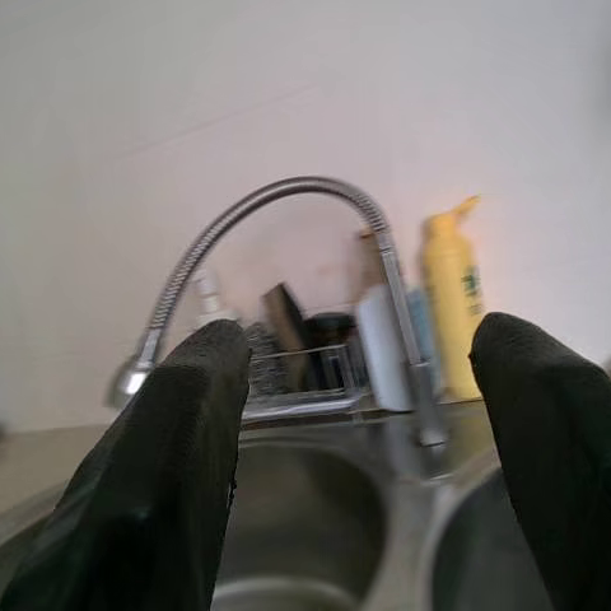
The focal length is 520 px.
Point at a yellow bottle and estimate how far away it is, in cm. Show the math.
Location: (452, 274)
Edges: (449, 212), (458, 397)
Size in the image = sqrt((458 - 449)**2 + (397 - 212)**2) = 185 px
True size ~ 17.9 cm
Distance = focal length * true size / size in the image = 520 * 17.9 / 185 = 50.3 cm
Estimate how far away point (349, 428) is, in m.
0.562
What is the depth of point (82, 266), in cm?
77.9
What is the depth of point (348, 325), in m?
0.573
